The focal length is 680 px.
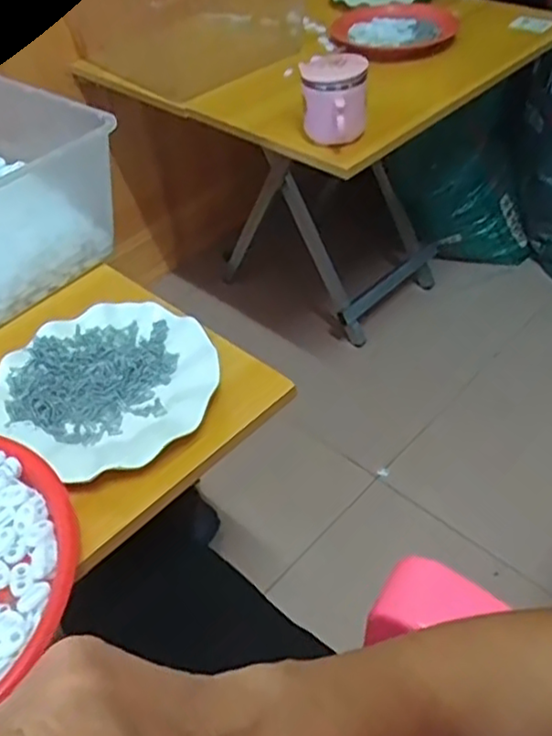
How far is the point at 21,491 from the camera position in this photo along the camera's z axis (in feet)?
1.518

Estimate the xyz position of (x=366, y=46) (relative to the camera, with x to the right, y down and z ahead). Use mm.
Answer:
(137, -485, 1011)

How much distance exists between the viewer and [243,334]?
131.0 centimetres

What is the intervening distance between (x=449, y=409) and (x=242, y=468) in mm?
347

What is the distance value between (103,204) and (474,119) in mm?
868

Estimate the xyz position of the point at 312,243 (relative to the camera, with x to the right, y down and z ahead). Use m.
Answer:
(0.062, -0.215, 1.166)

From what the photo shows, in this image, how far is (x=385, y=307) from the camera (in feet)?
4.246

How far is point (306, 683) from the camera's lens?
0.244 m

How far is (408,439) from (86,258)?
65.2cm

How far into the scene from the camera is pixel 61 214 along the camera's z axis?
671 mm

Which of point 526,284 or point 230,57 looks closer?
point 230,57

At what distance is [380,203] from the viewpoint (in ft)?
4.088

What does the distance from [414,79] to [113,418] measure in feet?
3.199

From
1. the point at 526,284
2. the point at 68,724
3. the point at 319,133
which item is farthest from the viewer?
the point at 526,284

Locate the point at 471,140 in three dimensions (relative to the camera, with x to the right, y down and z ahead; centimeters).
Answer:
(37.2, -43.4, 128.7)

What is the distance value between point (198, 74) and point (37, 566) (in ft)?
2.729

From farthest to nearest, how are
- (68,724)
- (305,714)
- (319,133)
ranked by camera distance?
(319,133) → (305,714) → (68,724)

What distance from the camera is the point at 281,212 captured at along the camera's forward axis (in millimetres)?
1161

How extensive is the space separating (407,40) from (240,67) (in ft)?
0.820

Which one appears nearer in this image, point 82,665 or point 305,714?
point 82,665

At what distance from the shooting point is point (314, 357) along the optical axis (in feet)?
4.164

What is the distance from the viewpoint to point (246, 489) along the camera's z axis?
1006mm

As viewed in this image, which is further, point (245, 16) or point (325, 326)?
point (325, 326)
